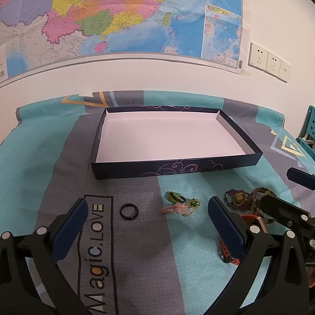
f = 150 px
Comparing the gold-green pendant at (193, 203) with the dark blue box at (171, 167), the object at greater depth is the dark blue box.
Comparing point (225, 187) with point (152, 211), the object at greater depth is point (225, 187).
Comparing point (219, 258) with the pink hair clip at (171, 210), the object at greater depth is the pink hair clip at (171, 210).
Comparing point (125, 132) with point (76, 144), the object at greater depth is point (125, 132).
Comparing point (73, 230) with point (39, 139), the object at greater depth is point (39, 139).
